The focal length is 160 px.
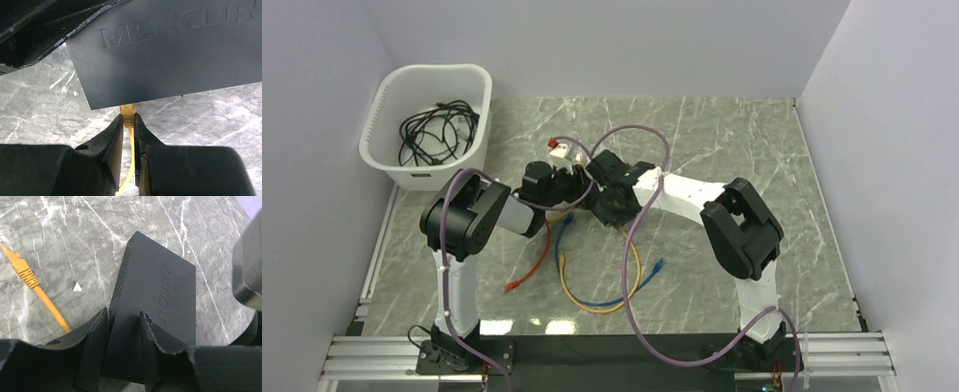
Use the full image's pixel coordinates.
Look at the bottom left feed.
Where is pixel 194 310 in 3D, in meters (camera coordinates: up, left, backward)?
(-0.019, -0.077, -0.191)

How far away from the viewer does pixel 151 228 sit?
0.810 ft

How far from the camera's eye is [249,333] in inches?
4.62

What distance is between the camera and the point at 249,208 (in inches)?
20.02

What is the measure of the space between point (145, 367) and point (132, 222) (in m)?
0.198

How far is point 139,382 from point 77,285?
106 millimetres

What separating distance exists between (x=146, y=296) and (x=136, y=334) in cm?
4.0

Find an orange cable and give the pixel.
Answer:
(45, 298)

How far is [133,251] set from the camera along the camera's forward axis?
0.570ft

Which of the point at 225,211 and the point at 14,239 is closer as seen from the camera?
the point at 14,239

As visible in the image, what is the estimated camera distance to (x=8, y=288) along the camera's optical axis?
0.429 feet

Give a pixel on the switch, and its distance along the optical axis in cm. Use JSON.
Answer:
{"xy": [159, 285], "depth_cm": 17.5}

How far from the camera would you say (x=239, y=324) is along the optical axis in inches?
10.76

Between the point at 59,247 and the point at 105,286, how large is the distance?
6.2 cm

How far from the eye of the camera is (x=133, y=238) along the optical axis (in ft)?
0.612

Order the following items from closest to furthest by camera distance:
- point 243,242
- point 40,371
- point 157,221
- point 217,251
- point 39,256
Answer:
point 40,371
point 243,242
point 39,256
point 157,221
point 217,251

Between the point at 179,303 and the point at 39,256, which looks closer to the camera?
the point at 39,256

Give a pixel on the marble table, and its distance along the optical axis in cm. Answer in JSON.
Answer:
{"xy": [81, 228], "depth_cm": 18.5}

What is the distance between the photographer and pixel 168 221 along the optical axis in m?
0.276

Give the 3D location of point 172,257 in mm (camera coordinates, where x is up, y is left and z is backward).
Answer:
(47, -54, -202)
